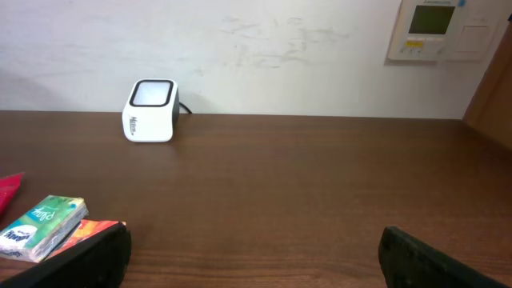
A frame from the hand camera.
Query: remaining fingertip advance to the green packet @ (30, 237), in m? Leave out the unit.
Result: 0.124
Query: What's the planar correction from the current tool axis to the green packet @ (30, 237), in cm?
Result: left: 22.6 / down: 12.4
